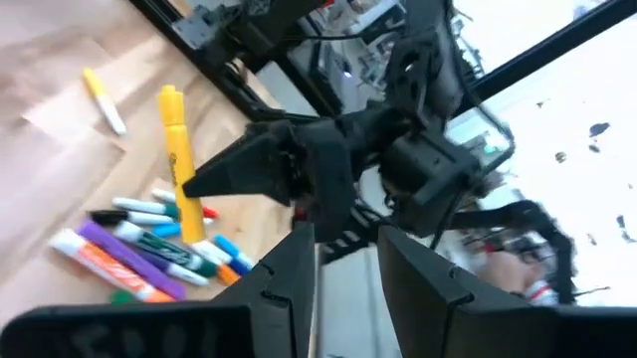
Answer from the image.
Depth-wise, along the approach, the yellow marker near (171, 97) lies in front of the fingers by 142 mm.
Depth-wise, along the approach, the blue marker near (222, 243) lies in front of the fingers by 276 mm.
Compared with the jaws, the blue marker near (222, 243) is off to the left.
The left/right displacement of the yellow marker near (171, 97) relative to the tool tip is 119 mm to the left.
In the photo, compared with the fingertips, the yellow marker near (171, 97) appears higher.
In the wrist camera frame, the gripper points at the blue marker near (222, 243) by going down.
